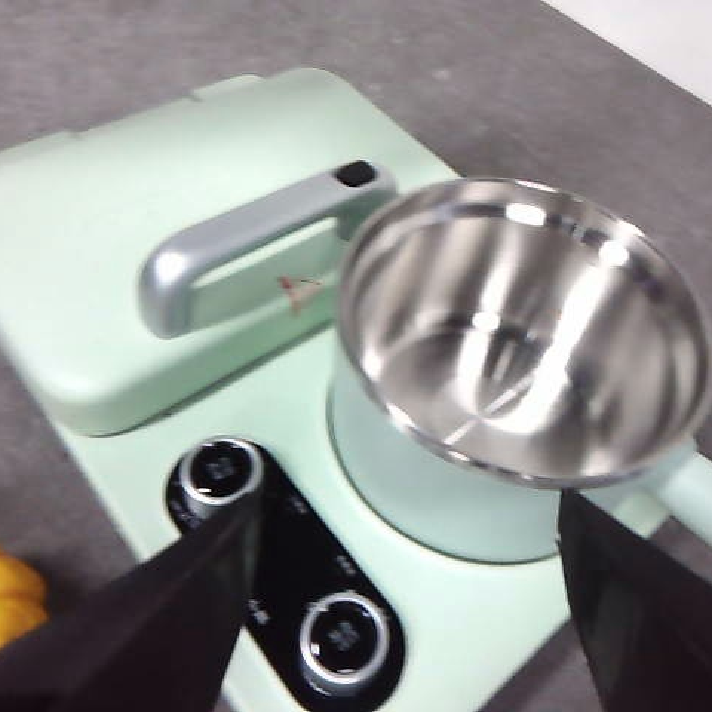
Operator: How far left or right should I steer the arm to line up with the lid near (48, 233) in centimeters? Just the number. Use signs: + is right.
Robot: -17.8
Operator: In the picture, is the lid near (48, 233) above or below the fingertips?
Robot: above
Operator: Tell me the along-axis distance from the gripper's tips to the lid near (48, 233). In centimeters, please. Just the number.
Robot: 22.8
